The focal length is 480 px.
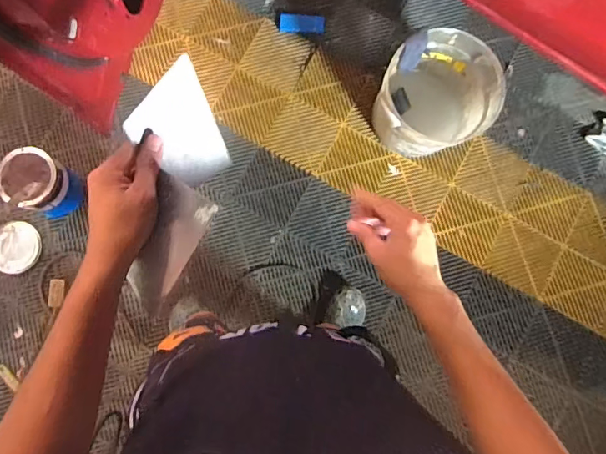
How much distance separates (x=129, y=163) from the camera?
1.488 feet

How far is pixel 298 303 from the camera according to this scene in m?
1.44

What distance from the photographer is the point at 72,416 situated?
40.9cm

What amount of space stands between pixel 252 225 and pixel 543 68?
1065 mm

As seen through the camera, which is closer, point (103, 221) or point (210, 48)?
point (103, 221)

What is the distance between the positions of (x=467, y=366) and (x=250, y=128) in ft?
3.71

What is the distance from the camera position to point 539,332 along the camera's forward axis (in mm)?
1483

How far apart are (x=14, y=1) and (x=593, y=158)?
1576 millimetres

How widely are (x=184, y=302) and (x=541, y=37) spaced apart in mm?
1213

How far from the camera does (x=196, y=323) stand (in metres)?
0.86

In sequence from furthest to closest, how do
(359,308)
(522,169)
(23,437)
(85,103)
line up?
(522,169) > (359,308) > (85,103) > (23,437)

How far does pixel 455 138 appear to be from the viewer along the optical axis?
1.45 m

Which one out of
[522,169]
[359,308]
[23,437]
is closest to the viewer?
[23,437]

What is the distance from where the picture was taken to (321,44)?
152.5cm

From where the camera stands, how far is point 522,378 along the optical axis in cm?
148.1

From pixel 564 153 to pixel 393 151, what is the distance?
52.3 centimetres

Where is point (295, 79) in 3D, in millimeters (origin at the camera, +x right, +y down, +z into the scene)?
(-26, -468, 1508)

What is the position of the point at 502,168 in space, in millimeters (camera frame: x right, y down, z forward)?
(614, -182, 1532)

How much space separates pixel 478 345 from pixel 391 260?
12.2cm

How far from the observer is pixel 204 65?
4.847 ft

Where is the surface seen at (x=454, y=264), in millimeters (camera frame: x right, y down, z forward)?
(458, 111, 1510)

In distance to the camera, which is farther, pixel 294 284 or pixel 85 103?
pixel 294 284
